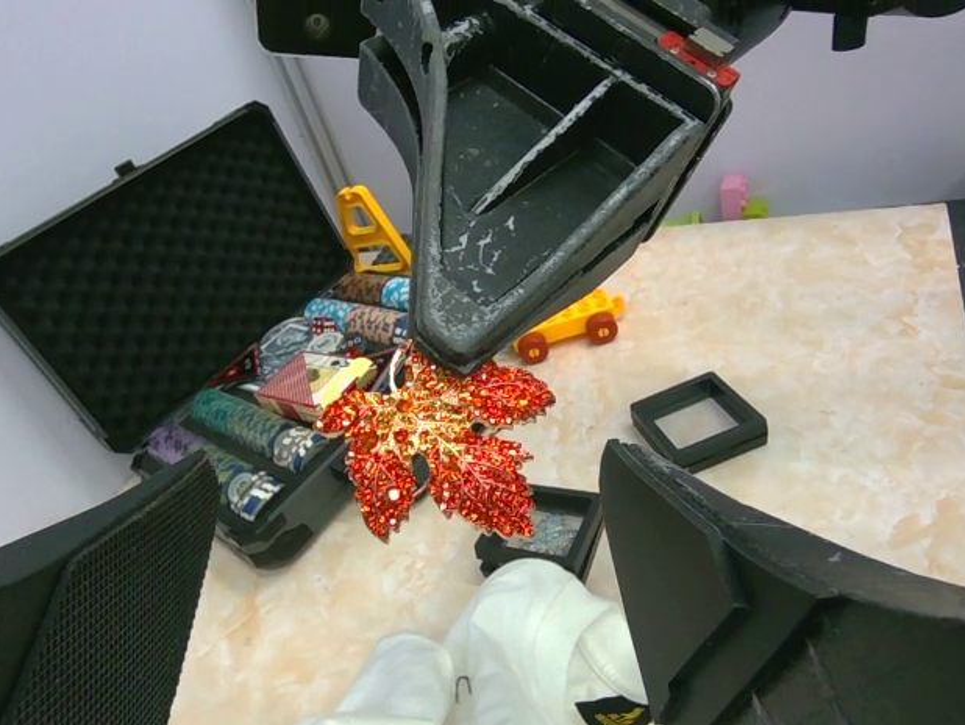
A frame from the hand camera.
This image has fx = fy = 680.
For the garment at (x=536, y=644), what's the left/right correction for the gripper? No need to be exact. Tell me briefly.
Roughly 2 inches to the right for the garment.
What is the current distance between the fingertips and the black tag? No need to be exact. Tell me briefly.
Around 11 inches, I'd say.
